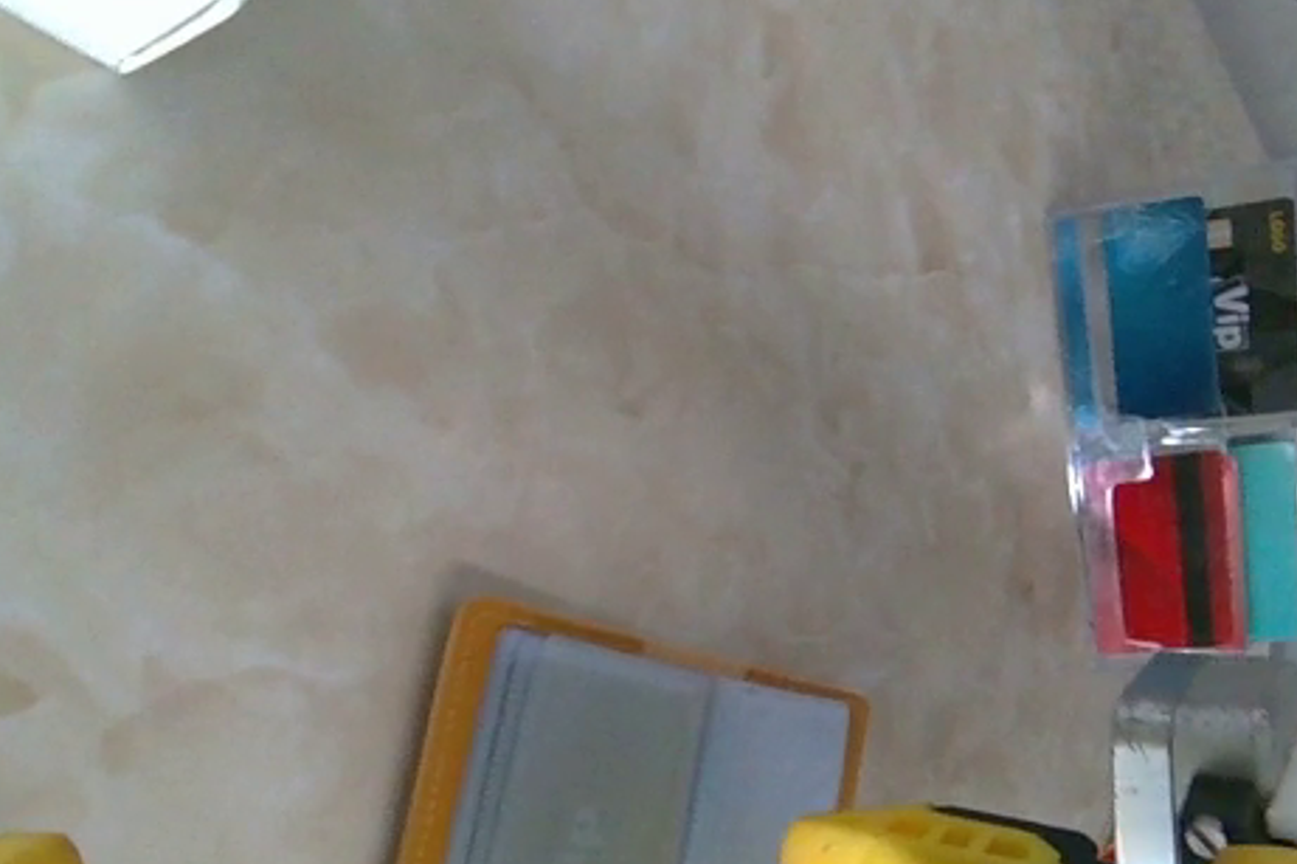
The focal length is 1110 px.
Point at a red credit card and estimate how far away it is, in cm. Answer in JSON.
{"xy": [1180, 513], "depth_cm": 45.3}
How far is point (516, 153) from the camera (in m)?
0.236
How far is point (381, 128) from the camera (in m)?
0.211
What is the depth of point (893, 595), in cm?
35.5
